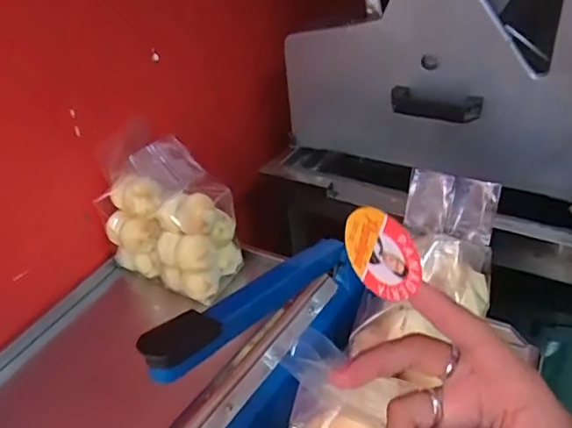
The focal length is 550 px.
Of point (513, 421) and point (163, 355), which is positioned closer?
point (513, 421)

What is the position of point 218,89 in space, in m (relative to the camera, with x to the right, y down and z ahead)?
(-0.156, -0.284, 1.266)

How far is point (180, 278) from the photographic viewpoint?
746mm

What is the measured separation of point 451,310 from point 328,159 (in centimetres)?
80.0

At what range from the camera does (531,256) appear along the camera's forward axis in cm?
77.5

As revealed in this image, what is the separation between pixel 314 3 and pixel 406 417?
937 millimetres

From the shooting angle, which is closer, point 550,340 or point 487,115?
point 487,115

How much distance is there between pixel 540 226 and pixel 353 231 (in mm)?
629

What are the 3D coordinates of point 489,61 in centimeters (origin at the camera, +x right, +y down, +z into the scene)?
(27.1, -20.3, 73.9)

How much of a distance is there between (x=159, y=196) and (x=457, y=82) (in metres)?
0.449

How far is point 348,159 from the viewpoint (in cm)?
100.6

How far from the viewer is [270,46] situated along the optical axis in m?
1.143

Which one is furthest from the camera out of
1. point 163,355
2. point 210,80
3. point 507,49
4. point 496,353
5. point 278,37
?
point 210,80

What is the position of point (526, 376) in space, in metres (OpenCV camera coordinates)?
(0.108, 0.073, 0.248)

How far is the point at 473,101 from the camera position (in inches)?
31.57

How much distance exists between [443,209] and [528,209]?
0.956 feet

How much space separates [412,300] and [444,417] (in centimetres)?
7.9

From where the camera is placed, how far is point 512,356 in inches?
9.74

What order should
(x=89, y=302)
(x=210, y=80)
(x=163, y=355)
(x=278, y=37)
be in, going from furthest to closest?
1. (x=210, y=80)
2. (x=278, y=37)
3. (x=89, y=302)
4. (x=163, y=355)

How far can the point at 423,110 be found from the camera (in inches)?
31.85

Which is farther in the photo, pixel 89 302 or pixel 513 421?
pixel 89 302

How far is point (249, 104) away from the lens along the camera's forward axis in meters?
1.204

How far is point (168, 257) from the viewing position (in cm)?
73.1
